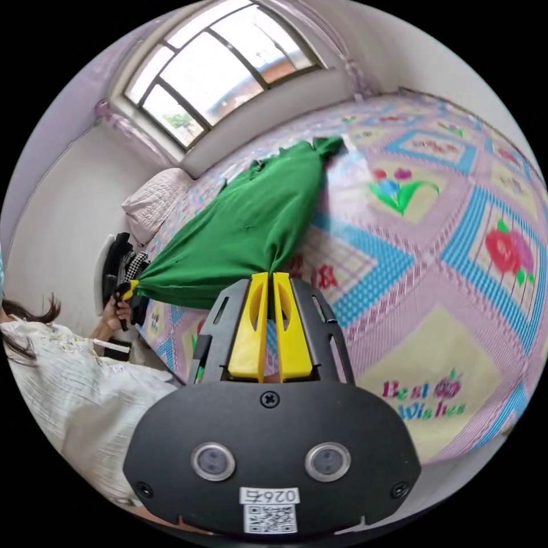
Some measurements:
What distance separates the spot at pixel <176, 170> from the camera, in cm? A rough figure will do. It's 179 centimeters away.
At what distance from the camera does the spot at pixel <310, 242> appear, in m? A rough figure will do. The depth is 0.33 meters.
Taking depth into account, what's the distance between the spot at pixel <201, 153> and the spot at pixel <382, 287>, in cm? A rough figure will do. 250 centimeters
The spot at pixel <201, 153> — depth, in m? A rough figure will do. Roughly 1.66 meters.
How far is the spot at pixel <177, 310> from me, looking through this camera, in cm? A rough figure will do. Somewhere near 51 centimeters.
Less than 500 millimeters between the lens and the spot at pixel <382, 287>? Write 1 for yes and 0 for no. 1
